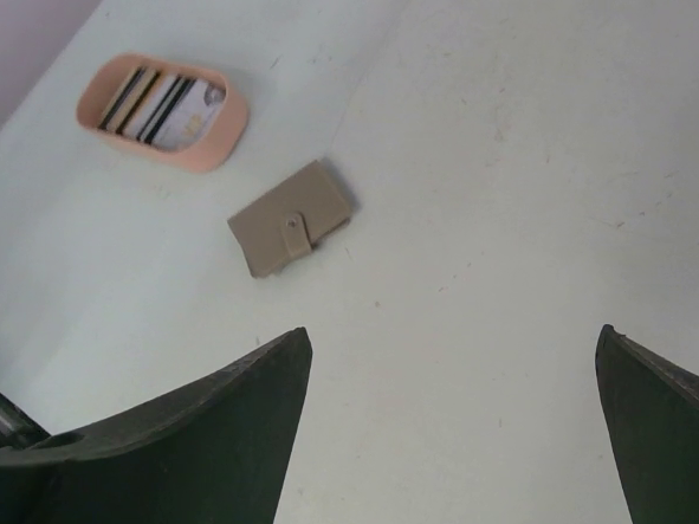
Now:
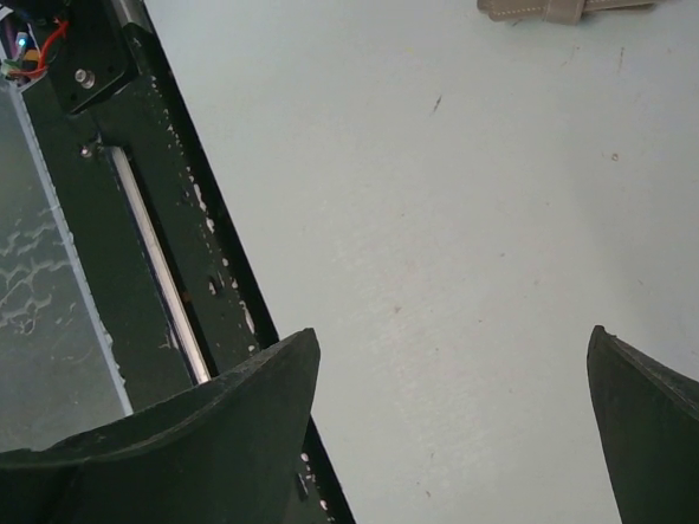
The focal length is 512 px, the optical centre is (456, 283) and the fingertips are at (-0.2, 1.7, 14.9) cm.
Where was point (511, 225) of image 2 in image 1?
[343, 382]
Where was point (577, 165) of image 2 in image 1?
[361, 321]
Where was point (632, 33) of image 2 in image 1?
[346, 239]
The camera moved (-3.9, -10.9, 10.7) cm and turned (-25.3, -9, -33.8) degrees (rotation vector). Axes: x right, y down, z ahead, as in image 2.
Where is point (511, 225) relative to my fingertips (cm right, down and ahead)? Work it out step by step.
Match in image 1: (343, 382)
Lens distortion: small
Without the rotation = (343, 382) rotated by (25.3, 9, 33.8) degrees = (450, 107)
Shift in y = 107 - 225 = -118 px
Pixels from centre = 107 - 283 = -176 px
Depth = (focal length * move down - pixels from centre * move ahead) / shift = (512 * (-10.9) - (-176) * 10.7) / (-118) = (-5580.8 - (-1883.2)) / (-118) = -3697.6 / (-118) = 31.3 cm
Right of the camera = (x - centre x) * depth / focal length = (511 - 456) * 31.3 / 512 = 3.4 cm
Down from the camera = (y - centre y) * depth / focal length = (225 - 283) * 31.3 / 512 = -3.5 cm
Offset = (right, down, depth) - fingertips = (3.4, -3.5, 31.3) - (-0.2, 1.7, 14.9) = (3.6, -5.2, 16.4) cm
Would closing now pinch that exact spot? no
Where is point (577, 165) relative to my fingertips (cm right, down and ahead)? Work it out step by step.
Match in image 1: (361, 321)
Lens distortion: small
Without the rotation = (361, 321) rotated by (25.3, 9, 33.8) degrees = (498, 59)
Shift in y = 59 - 165 = -106 px
Pixels from centre = 59 - 283 = -224 px
Depth = (focal length * move down - pixels from centre * move ahead) / shift = (512 * (-10.9) - (-224) * 10.7) / (-106) = (-5580.8 - (-2396.8)) / (-106) = -3184 / (-106) = 30.0 cm
Right of the camera = (x - centre x) * depth / focal length = (577 - 456) * 30.0 / 512 = 7.1 cm
Down from the camera = (y - centre y) * depth / focal length = (165 - 283) * 30.0 / 512 = -6.9 cm
Offset = (right, down, depth) - fingertips = (7.1, -6.9, 30.0) - (-0.2, 1.7, 14.9) = (7.3, -8.6, 15.1) cm
Would closing now pinch that exact spot? no
